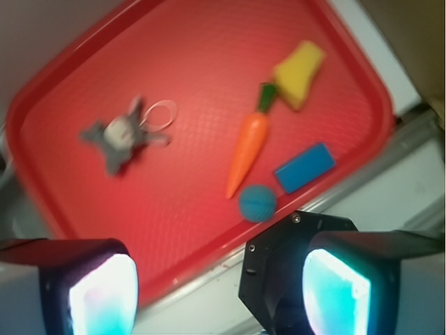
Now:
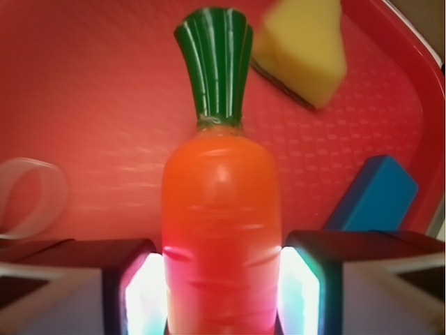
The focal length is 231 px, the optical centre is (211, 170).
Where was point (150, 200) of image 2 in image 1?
[210, 127]
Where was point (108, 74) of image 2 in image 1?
[209, 68]
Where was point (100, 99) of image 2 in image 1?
[203, 79]
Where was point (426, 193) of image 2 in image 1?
[341, 168]
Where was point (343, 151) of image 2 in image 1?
[306, 134]
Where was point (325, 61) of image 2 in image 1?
[298, 91]
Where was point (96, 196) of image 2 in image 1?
[190, 119]
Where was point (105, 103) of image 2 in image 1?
[204, 81]
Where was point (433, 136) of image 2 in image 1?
[366, 144]
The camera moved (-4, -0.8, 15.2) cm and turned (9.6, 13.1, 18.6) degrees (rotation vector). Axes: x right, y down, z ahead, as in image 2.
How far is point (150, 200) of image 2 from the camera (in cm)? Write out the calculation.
In image 1: (210, 127)
Lens distortion: small
With the camera's turn undone = (210, 127) rotated by (-9.6, -13.1, -18.6) degrees = (150, 176)
Disparity in y = 176 − 200 = -24 px
Pixels from centre = 176 − 170 = 6 px
Depth = (focal length × move down − pixels from centre × move ahead) ÷ disparity = (231 × (-0.8) − 6 × 15.2) ÷ (-24) = (-184.8 − 91.2) ÷ (-24) = -276 ÷ (-24) = 11.5 cm
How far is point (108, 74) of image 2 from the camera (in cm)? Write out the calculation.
In image 1: (209, 68)
Lens distortion: small
With the camera's turn undone = (209, 68) rotated by (-9.6, -13.1, -18.6) degrees = (131, 122)
Disparity in y = 122 − 74 = 48 px
Pixels from centre = 122 − 170 = -48 px
Depth = (focal length × move down − pixels from centre × move ahead) ÷ disparity = (231 × (-0.8) − (-48) × 15.2) ÷ 48 = (-184.8 − (-729.6)) ÷ 48 = 544.8 ÷ 48 = 11.3 cm
